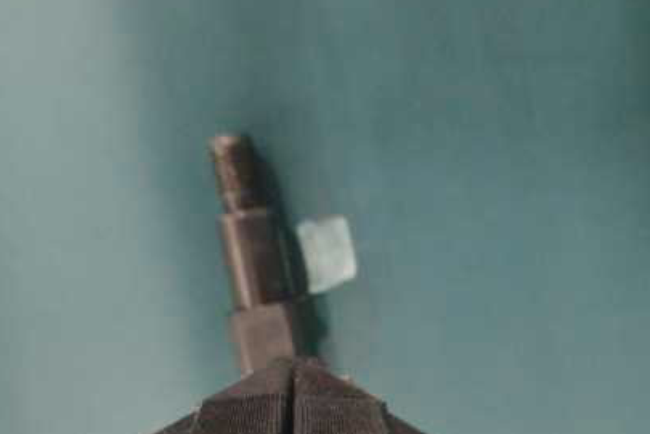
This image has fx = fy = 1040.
Operator: From this photo, how wide is the tape scrap?
Robot: Around 0.5 inches.
Operator: Compute the norm of the vector from the shaft at (251,253) to the tape scrap at (329,253).
Robot: Around 0.8 inches.
Operator: From this vantage point, how far off is the shaft?
Robot: Around 9.3 inches.
